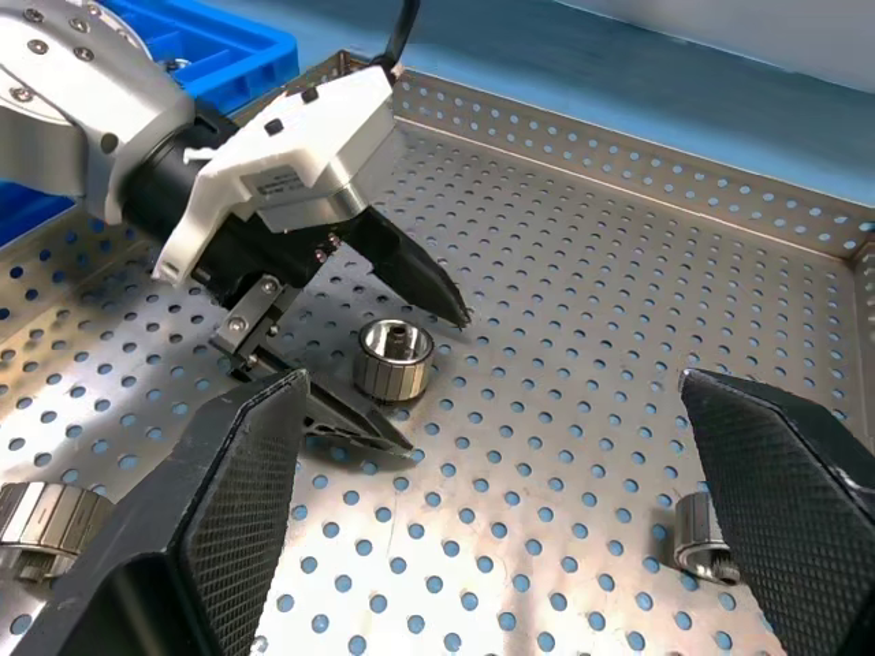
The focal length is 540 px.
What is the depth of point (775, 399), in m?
0.077
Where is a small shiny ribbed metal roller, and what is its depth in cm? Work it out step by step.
Position in the image: (393, 362)
Opposite edges: (387, 402), (400, 320)
Size in pixels = sqrt((400 - 387)^2 + (402 - 320)^2) = 83 px
True size ≈ 3.7 cm
Depth = focal length * true size / size in pixels = 540 * 3.7 / 83 = 24.1 cm
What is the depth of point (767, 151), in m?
0.431
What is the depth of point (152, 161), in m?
0.179
